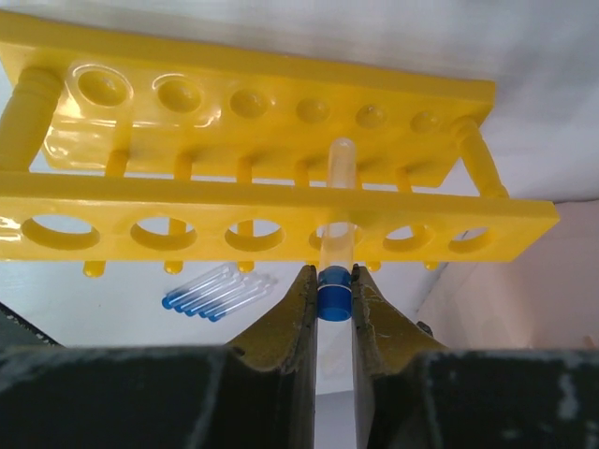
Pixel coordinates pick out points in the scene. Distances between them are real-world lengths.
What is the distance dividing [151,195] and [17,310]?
334 mm

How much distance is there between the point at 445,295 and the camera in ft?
1.271

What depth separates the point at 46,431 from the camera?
0.032 m

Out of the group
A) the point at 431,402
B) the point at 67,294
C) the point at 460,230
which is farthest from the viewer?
the point at 67,294

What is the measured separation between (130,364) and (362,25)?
0.188m

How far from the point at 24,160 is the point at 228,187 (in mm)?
69

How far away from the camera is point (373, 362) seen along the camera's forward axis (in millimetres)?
63

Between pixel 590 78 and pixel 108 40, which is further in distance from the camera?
pixel 590 78

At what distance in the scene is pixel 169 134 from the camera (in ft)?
0.661

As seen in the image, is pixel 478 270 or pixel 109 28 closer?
pixel 109 28

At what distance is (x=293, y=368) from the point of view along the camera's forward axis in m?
0.063

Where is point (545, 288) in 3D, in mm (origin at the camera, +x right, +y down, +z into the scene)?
(168, 44, 258)

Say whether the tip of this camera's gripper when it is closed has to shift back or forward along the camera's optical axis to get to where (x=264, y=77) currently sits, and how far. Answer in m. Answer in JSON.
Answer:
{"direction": "forward", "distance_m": 0.030}

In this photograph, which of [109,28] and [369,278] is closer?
[369,278]

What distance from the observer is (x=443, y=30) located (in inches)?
7.40

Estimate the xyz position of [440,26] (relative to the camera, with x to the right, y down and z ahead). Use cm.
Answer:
(6.8, -9.5, 18.6)

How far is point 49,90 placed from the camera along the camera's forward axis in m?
0.166

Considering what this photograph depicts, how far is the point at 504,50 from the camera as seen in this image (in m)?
0.199

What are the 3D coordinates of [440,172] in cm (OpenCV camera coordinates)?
(8.7, -3.2, 24.0)

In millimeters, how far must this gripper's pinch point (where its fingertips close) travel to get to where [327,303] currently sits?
25

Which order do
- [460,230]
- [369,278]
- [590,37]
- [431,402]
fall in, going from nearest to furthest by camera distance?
[431,402] < [369,278] < [460,230] < [590,37]

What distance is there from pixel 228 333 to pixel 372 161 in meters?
0.331

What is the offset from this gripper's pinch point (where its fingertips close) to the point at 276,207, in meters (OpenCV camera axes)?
(-0.021, -0.024, -0.009)

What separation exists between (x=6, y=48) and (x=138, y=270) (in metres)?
0.214

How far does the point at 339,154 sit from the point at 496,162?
0.154 metres

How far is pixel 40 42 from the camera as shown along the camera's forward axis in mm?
165

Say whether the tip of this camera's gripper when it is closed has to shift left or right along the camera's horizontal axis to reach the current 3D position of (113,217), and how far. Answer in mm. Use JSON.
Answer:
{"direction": "left", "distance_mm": 73}
